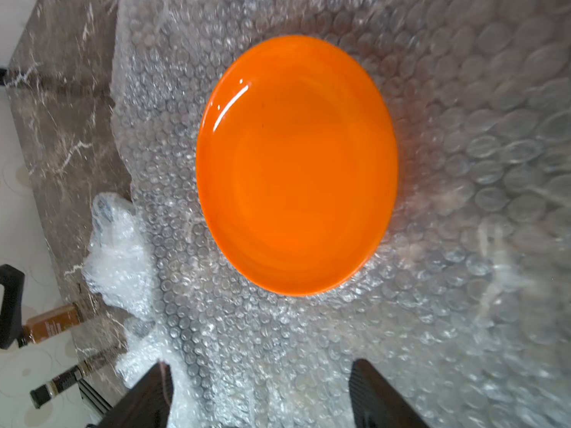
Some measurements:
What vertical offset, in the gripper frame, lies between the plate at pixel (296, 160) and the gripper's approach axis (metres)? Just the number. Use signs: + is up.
0.048
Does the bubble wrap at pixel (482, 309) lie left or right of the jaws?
right
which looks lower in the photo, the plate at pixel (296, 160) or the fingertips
the fingertips
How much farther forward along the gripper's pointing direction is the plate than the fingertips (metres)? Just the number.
0.112
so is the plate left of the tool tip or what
no
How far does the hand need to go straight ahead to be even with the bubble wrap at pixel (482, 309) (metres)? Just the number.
0.038
